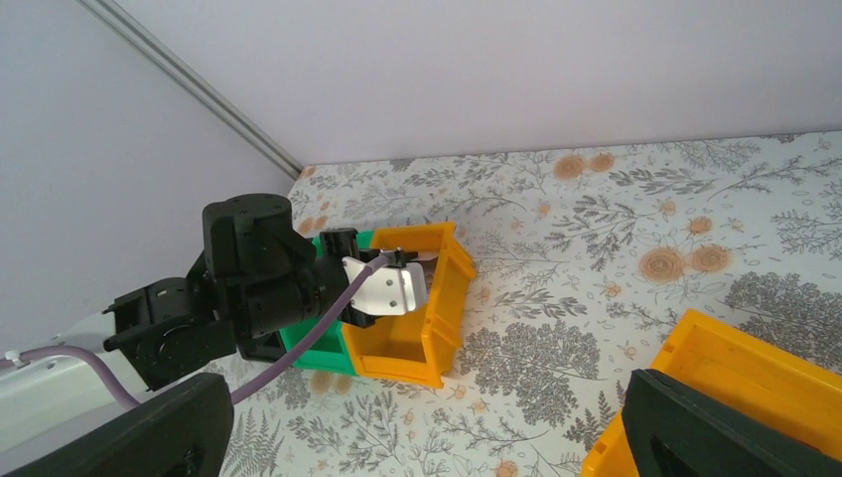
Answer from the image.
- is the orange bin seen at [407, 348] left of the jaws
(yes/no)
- yes
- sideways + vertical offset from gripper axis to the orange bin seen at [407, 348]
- left: 31 millimeters; down: 276 millimeters
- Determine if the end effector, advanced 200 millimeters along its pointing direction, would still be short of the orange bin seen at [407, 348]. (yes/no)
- yes
